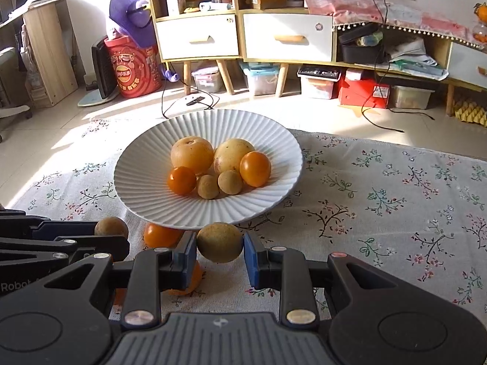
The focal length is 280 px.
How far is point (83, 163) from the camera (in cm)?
38.0
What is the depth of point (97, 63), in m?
1.21
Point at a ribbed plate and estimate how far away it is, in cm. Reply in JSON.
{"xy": [155, 152], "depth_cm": 33.9}
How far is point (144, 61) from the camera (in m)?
1.29
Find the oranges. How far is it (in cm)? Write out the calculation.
Location: (192, 156)
Opposite edges: (172, 147), (213, 161)
Size in pixels = √((213 - 172)² + (161 - 147)²) = 43 px
Real size ≈ 4.9 cm
Distance from the camera = focal length × real size / size in pixels = 280 × 4.9 / 43 = 31.9 cm
